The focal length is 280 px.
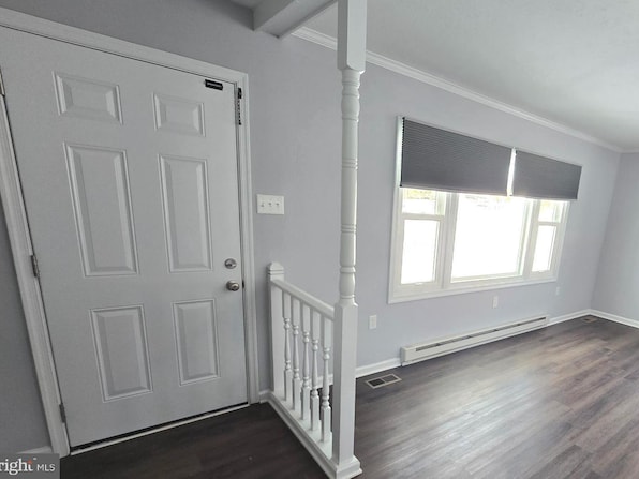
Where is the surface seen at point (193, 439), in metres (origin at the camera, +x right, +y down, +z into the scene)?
(-0.73, 1.17, 1.64)

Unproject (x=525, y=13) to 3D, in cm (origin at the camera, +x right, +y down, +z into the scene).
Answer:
(111, -122, 147)

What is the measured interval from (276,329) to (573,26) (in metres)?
2.54

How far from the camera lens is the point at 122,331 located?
5.07ft

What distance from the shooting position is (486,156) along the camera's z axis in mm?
2702

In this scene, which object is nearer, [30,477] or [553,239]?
[30,477]

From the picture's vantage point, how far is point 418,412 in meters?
1.94

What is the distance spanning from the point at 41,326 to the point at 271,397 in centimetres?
135

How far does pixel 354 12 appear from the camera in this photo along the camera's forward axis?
1.16 metres

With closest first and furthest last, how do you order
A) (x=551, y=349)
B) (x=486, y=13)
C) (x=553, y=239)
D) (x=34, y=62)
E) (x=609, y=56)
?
(x=34, y=62) → (x=486, y=13) → (x=609, y=56) → (x=551, y=349) → (x=553, y=239)

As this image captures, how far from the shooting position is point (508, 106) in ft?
9.05

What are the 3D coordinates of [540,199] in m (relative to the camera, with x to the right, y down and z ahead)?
(2.72, -0.49, 3.35)

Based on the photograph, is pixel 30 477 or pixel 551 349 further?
pixel 551 349

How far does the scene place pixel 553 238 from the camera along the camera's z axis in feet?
12.2

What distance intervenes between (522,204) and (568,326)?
6.26 feet

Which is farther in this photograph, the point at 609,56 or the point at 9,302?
the point at 609,56

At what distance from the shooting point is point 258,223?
1.82 meters

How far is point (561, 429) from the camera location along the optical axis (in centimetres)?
181

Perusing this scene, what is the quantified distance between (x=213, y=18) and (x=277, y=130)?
0.65 m

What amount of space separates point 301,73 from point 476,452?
2561 millimetres

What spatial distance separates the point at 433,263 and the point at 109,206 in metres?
2.55

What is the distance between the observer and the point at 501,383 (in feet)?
7.58

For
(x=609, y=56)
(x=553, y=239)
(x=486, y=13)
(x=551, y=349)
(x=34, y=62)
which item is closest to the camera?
(x=34, y=62)
